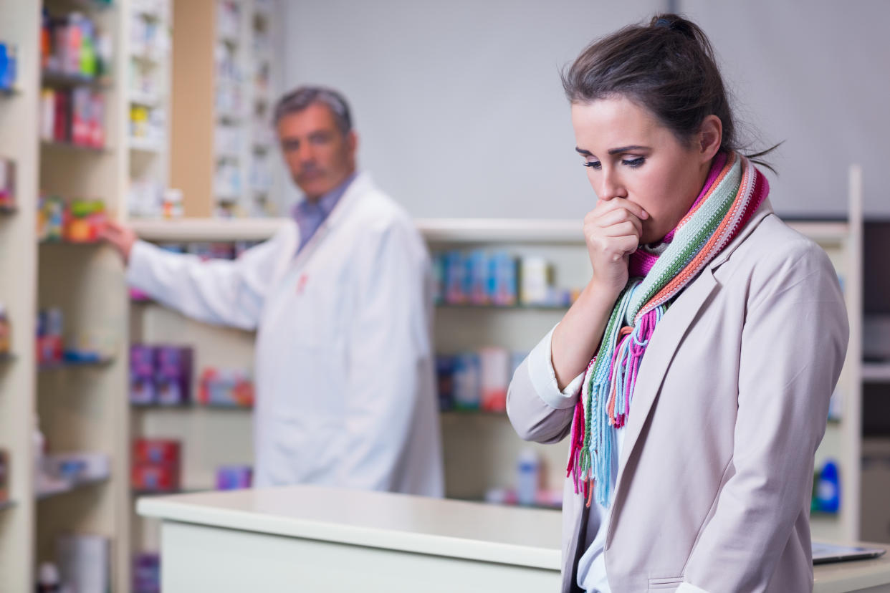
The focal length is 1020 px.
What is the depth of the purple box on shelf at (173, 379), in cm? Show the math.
Edges: (173, 345), (173, 406)
Actual size ≈ 23.9 cm
Size in the image = 406 - 345 = 61 px
Depth = focal length * actual size / size in the image = 1020 * 23.9 / 61 = 399.6 cm
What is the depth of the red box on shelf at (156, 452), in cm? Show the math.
Edges: (132, 450), (181, 450)
Actual size ≈ 19.3 cm
Size in the image = 181 - 132 = 49 px
Depth = focal length * actual size / size in the image = 1020 * 19.3 / 49 = 401.8 cm
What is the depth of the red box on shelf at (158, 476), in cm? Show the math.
Edges: (131, 478), (179, 478)
Actual size ≈ 19.0 cm
Size in the image = 179 - 131 = 48 px
Depth = focal length * actual size / size in the image = 1020 * 19.0 / 48 = 403.8 cm
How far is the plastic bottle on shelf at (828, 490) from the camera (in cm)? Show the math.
Edges: (829, 459), (826, 514)
Actual size ≈ 19.4 cm
Size in the image = sqrt((829 - 826)^2 + (514 - 459)^2) = 55 px
Depth = focal length * actual size / size in the image = 1020 * 19.4 / 55 = 359.8 cm
